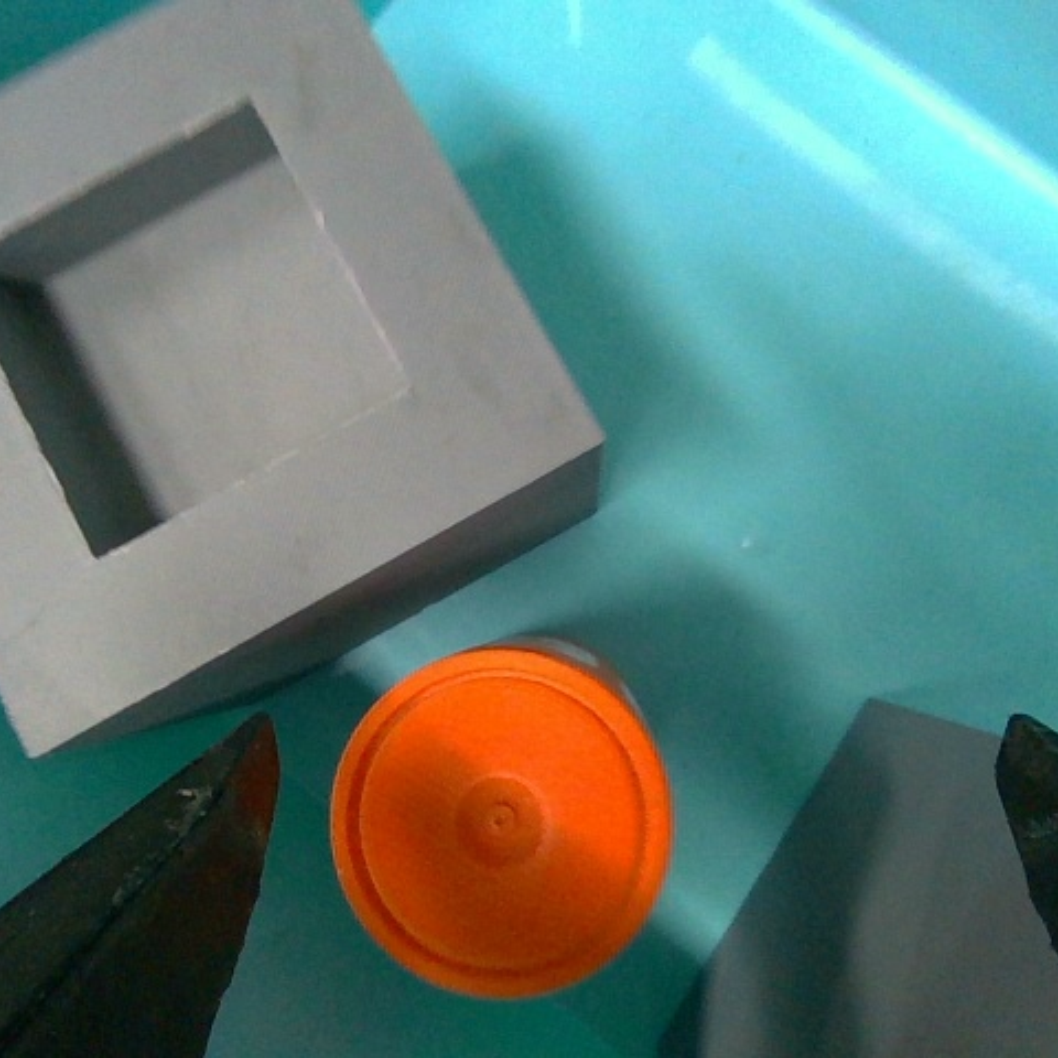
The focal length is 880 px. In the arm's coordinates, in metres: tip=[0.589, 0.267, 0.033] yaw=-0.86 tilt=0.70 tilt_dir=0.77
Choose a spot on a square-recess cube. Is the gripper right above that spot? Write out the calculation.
Square-recess cube: at (217, 391)
Where the gripper would land: (612, 730)
Error right in the picture ≈ -0.061 m
Error up in the picture ≈ 0.050 m
Picture right, in the arm's axes = (cos(yaw), sin(yaw)) = (cos(-0.86), sin(-0.86)) = (0.652, -0.758)
Picture up, in the arm's axes = (-sin(yaw), cos(yaw)) = (0.758, 0.652)
Move = error right * picture right + error up * picture up = -0.061 * (0.652, -0.758) + 0.050 * (0.758, 0.652) = (-0.002, 0.079) m
Target = tip + move = (0.589, 0.267) + (-0.002, 0.079) = (0.587, 0.346) m
Length of the move = sqrt((-0.002)^2 + 0.079^2) = 0.079 m
Lined up (within 0.02 m)? 0.079 >= 0.02, so no
